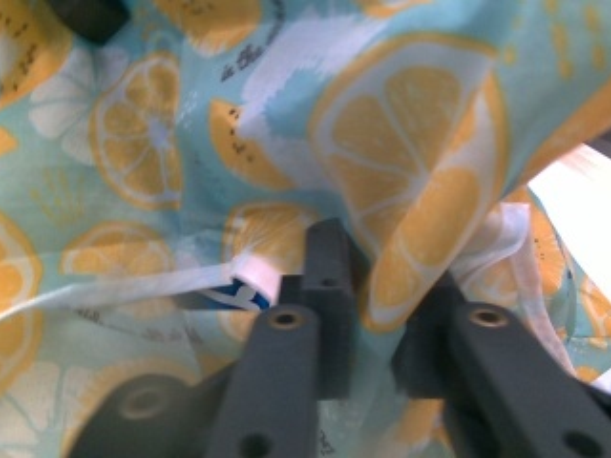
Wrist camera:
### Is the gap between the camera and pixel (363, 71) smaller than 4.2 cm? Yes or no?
no

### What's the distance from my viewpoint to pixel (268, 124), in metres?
approx. 0.095 m

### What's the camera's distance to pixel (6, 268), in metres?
approx. 0.107 m

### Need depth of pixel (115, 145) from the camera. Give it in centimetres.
approx. 13.2 cm

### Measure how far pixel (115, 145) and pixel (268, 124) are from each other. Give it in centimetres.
approx. 6.3 cm

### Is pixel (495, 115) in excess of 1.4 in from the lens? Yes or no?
yes

